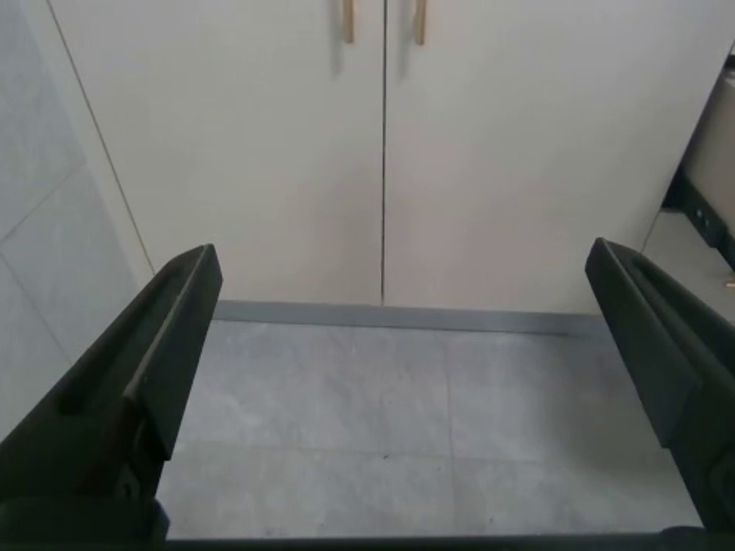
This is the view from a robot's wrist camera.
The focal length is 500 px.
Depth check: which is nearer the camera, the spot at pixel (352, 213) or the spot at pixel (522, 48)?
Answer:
the spot at pixel (522, 48)
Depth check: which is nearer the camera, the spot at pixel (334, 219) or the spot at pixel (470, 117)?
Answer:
the spot at pixel (470, 117)
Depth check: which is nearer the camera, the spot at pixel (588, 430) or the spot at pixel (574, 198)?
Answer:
the spot at pixel (574, 198)
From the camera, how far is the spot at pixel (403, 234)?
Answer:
31.1 inches
